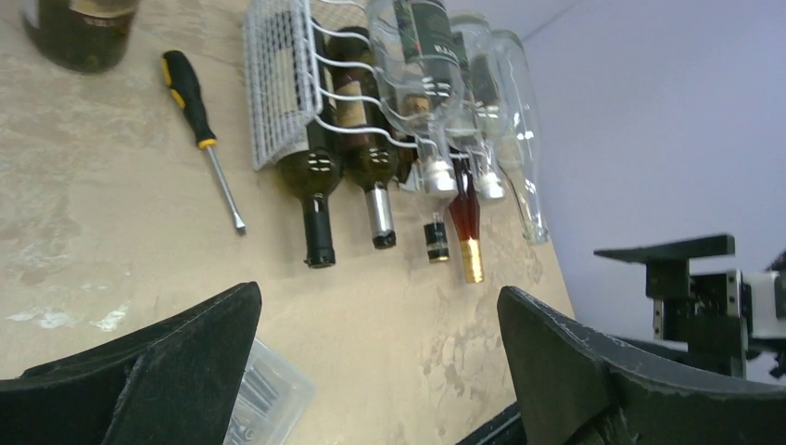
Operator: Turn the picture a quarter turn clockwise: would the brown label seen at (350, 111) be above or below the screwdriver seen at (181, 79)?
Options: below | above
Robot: below
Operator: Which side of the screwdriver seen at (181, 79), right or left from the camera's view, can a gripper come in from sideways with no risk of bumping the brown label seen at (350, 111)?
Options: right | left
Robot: left
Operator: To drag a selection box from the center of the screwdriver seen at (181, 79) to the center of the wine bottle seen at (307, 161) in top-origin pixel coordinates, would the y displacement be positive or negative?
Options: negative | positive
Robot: positive
